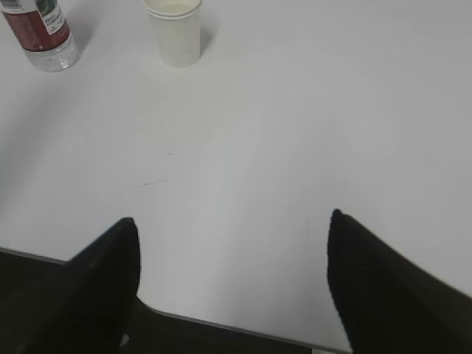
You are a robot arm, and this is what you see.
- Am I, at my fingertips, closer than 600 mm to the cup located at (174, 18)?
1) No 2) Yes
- 2
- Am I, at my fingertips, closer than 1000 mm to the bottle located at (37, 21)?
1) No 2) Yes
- 2
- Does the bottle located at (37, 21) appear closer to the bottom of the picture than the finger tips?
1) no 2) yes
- 1
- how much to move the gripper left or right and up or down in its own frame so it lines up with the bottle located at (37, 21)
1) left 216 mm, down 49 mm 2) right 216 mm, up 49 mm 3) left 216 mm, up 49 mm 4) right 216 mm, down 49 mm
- 3
